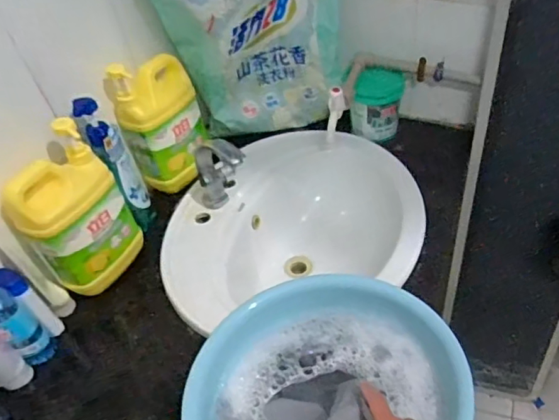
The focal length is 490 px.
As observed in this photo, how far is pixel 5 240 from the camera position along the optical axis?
30.55 inches

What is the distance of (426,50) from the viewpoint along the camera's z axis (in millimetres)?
1035

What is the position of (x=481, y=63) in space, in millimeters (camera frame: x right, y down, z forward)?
(415, -294, 982)

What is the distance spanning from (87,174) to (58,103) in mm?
114

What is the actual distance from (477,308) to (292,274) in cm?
67.6

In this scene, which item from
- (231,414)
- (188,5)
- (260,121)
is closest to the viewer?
(231,414)

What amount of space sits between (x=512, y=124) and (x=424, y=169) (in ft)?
0.915

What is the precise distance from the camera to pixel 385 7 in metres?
1.035

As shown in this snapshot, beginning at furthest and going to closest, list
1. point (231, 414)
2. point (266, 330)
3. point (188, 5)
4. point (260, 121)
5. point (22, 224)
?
point (260, 121)
point (188, 5)
point (22, 224)
point (266, 330)
point (231, 414)

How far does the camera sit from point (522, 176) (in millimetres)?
1185

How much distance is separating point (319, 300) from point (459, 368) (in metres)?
0.221

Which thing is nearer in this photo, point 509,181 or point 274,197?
point 274,197

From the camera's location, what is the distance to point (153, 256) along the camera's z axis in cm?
91.0

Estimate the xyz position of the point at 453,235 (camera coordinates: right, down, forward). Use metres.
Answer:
(0.436, 0.062, 1.165)

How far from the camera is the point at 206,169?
3.155ft

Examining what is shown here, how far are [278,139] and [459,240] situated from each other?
19.90 inches

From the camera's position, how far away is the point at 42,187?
76.4cm

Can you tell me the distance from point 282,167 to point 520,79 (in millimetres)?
630

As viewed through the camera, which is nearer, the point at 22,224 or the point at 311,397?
the point at 311,397

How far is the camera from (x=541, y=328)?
1.244 m

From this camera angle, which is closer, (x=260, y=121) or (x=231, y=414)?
(x=231, y=414)

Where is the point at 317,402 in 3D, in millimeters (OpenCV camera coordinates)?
(51, 253, 621)

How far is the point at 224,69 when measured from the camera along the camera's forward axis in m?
1.023
